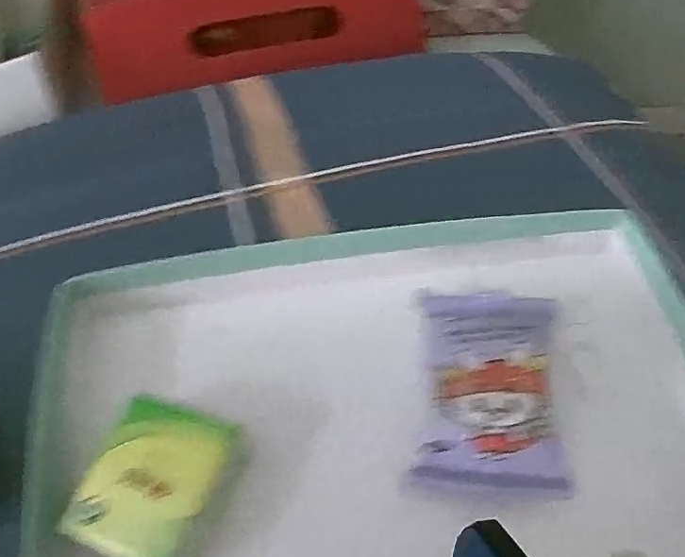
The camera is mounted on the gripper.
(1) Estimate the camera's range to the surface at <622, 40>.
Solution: 996mm
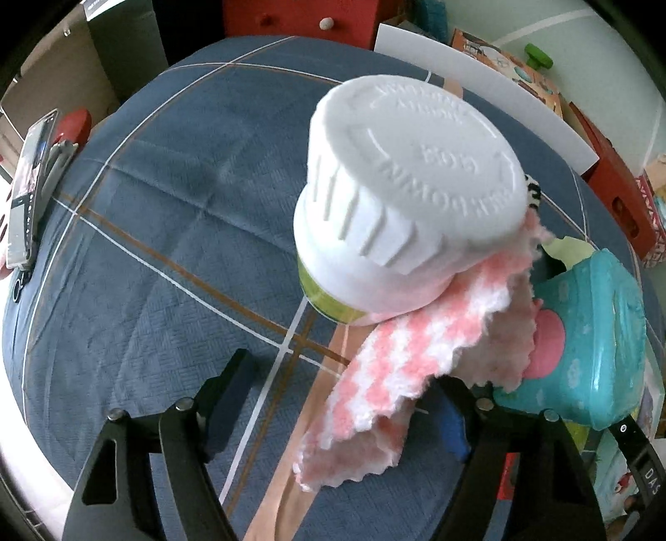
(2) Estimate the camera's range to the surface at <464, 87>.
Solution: 244mm
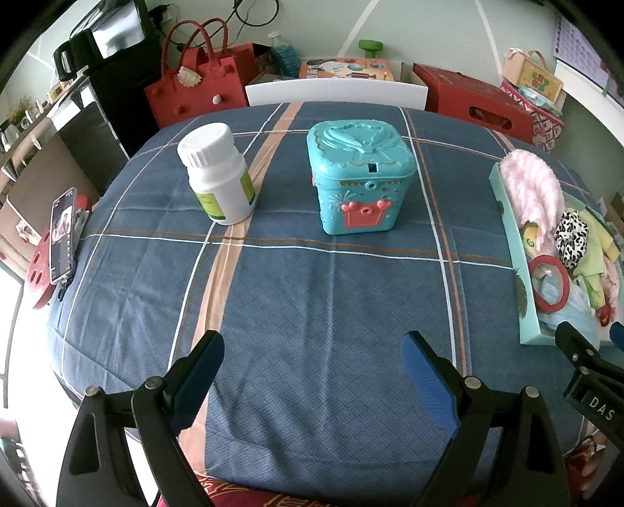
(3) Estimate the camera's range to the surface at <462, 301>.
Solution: 176mm
